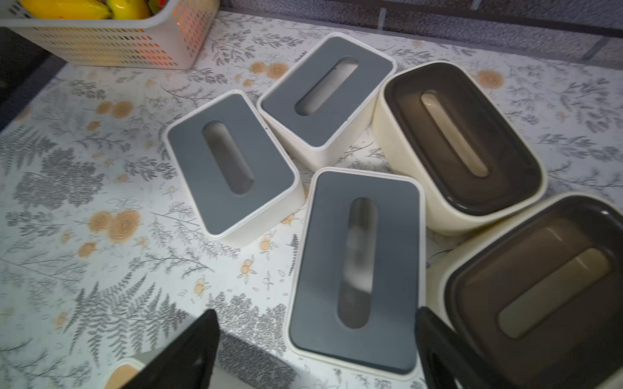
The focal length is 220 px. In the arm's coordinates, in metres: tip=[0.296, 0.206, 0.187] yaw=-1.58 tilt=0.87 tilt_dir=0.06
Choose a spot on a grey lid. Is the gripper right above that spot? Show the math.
Grey lid: at (225, 207)
Going straight down, the gripper lands at: (325, 308)
Error right in the image ≈ -0.114 m
Error up in the image ≈ 0.096 m
Image right, in the arm's axes = (cos(yaw), sin(yaw)) = (cos(-1.58), sin(-1.58)) = (-0.009, -1.000)
Image up, in the arm's axes = (-sin(yaw), cos(yaw)) = (1.000, -0.009)
Move = error right · image right + error up · image up = -0.114 · (-0.009, -1.000) + 0.096 · (1.000, -0.009) = (0.097, 0.113) m
New position = tip + move = (0.296, 0.206) + (0.097, 0.113) = (0.393, 0.319) m
Distance to move = √(0.097² + 0.113²) = 0.149 m
Lined up (within 0.02 m)? 0.149 ≥ 0.02, so no
